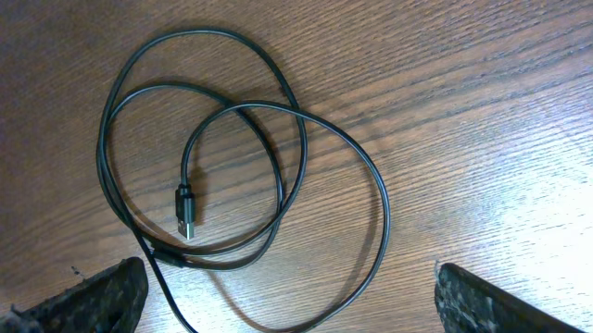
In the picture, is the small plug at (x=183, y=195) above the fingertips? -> yes
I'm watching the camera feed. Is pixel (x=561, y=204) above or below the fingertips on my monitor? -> above
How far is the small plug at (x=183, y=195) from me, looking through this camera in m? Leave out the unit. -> 0.178
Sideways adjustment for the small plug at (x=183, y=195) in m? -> left: 0.066
